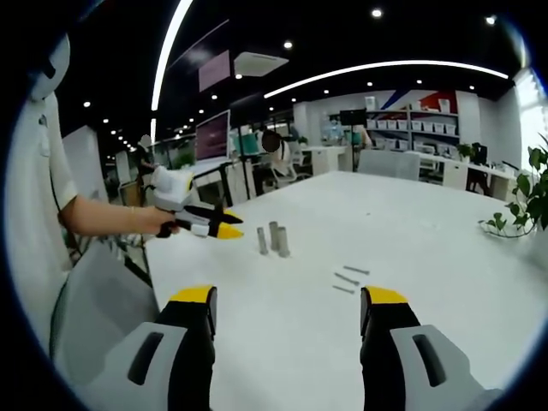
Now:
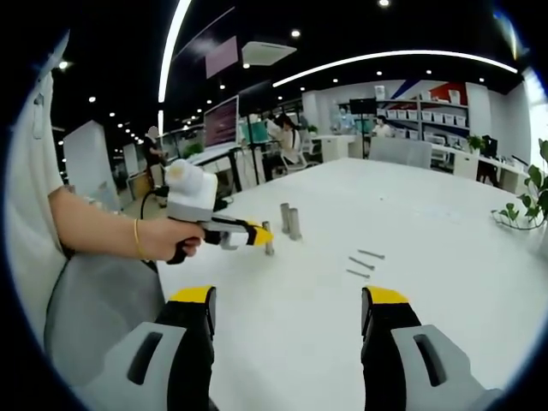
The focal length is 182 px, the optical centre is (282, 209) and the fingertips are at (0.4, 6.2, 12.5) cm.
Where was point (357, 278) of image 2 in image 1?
[343, 293]
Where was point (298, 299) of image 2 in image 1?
[287, 312]
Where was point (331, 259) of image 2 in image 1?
[319, 275]
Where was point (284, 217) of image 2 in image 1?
[273, 235]
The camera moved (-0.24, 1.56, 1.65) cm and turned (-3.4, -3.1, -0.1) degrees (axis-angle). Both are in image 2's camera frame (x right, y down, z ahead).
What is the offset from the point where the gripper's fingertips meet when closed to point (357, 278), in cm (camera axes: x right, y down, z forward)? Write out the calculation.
Same point in image 1: (343, 293)
Lens distortion: too large to triangulate
Depth by eye ≈ 25.0 cm
Right of the camera ≈ 11.6 cm
Down from the camera ≈ 10.7 cm
From the fingertips = (right, down, depth) - fingertips = (11.6, 10.7, 25.0) - (0.4, 6.2, 12.5) = (11.2, 4.5, 12.5) cm
If I closed now, would that point be between the fingertips? no
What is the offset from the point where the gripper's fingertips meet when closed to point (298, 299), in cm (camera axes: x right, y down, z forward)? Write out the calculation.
Same point in image 1: (287, 312)
Lens distortion: too large to triangulate
Depth by eye ≈ 23.4 cm
Right of the camera ≈ 2.2 cm
Down from the camera ≈ 12.7 cm
From the fingertips = (right, down, depth) - fingertips = (2.2, 12.7, 23.4) - (0.4, 6.2, 12.5) = (1.8, 6.5, 10.9) cm
If I closed now, would that point be between the fingertips? no
